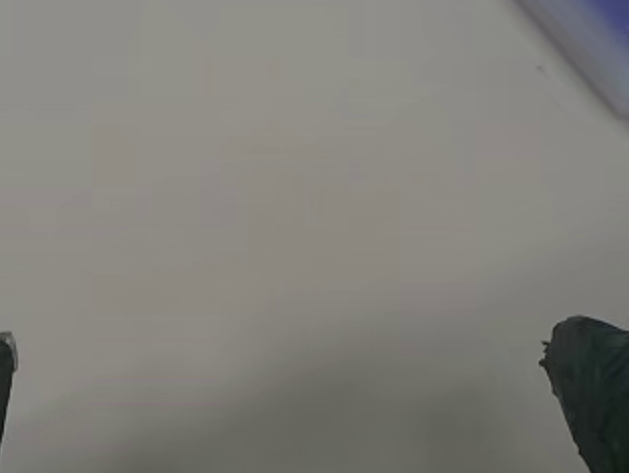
3D dist the spot at (539, 67) to the spot at (583, 447): 4 inches
closer: the spot at (235, 421) or the spot at (609, 405): the spot at (609, 405)
camera depth of the spot at (539, 67): 7 inches
closest between the spot at (287, 343) and the spot at (583, 447): the spot at (583, 447)
